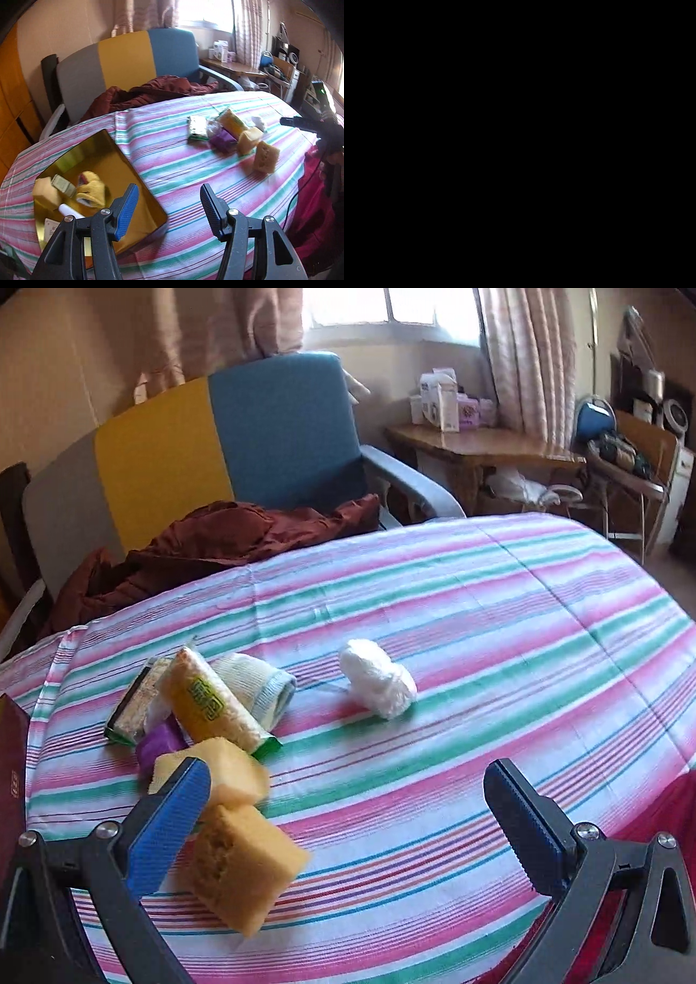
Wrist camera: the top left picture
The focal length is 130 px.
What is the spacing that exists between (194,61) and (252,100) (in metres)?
0.64

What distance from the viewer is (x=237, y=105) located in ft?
1.54

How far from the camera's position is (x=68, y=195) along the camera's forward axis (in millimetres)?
232

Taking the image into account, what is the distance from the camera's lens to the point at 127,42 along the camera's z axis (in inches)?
26.58

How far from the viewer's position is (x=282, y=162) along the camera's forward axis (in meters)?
0.27

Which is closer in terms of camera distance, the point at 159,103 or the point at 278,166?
the point at 278,166

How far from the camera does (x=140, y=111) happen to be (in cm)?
45.4

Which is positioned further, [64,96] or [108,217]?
[64,96]

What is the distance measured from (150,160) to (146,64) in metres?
0.82

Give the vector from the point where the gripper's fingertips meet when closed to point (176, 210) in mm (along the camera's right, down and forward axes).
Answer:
(13, 73, 89)

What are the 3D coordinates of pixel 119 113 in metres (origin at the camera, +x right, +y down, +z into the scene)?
(-0.187, -0.141, 0.462)

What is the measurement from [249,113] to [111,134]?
50.0cm

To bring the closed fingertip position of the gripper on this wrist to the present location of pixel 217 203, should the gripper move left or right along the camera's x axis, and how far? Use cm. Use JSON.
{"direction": "right", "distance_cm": 3.5}

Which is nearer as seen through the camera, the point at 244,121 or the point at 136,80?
the point at 244,121

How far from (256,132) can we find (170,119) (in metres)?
0.26

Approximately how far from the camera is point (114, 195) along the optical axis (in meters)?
0.25

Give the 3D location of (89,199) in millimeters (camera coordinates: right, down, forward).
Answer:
(-146, 91, 199)

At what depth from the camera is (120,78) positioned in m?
0.80

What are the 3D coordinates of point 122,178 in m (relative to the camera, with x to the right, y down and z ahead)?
(-0.104, 0.062, 0.275)

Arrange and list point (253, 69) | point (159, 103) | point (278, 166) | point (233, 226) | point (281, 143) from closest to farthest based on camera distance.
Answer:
point (233, 226)
point (278, 166)
point (281, 143)
point (159, 103)
point (253, 69)

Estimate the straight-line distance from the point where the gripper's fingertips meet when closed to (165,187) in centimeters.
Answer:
12.9

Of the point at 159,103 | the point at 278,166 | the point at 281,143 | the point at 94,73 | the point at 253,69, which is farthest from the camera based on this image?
the point at 253,69

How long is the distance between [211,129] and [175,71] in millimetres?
783

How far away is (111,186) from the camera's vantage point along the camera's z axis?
0.26m

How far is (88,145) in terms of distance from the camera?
0.31m

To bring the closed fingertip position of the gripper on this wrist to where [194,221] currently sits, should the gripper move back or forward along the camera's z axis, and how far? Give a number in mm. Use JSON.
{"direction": "forward", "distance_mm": 72}

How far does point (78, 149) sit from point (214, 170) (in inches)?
13.51
